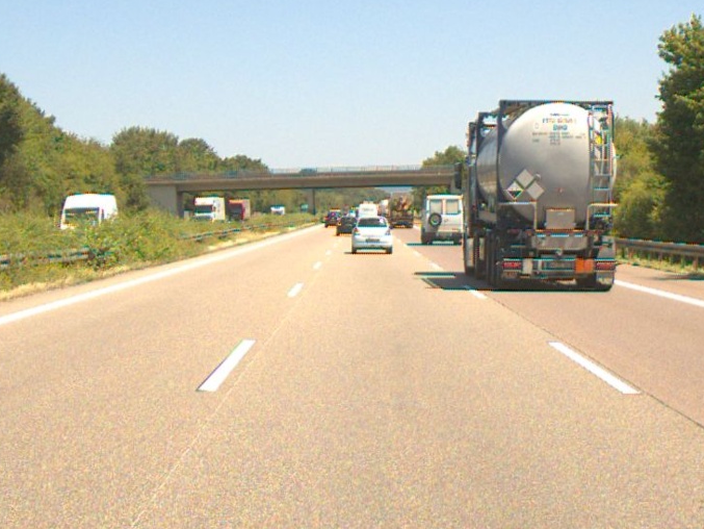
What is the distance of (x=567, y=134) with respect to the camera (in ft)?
113

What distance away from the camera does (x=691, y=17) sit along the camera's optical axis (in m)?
64.2

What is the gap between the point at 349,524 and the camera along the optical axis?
8343 millimetres

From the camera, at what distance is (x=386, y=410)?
43.8 feet

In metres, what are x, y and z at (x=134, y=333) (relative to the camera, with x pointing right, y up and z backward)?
(-2.83, -0.85, -22.01)

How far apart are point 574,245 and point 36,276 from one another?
12009mm

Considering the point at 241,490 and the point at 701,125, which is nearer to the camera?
the point at 241,490

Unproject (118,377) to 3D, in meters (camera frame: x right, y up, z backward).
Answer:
(-2.21, -1.01, -15.92)

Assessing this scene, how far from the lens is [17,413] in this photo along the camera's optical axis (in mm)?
12987

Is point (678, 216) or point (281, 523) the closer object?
point (281, 523)

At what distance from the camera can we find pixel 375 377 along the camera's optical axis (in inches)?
628

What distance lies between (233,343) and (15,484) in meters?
10.3

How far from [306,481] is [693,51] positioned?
5488 cm

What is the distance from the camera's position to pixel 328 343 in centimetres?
2025

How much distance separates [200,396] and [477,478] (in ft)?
16.0

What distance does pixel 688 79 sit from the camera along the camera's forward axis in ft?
207

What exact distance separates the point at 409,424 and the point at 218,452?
196 cm

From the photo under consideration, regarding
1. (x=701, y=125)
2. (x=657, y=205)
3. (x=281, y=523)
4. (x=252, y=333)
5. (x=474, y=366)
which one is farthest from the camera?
(x=657, y=205)

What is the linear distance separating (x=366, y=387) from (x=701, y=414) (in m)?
3.33

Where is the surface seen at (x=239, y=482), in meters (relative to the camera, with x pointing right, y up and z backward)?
(-0.64, -1.19, -9.66)

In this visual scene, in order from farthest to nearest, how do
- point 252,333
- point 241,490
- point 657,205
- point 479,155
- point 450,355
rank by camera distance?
point 657,205, point 479,155, point 252,333, point 450,355, point 241,490

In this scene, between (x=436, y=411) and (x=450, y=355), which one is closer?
(x=436, y=411)

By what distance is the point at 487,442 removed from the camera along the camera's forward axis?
38.0 ft
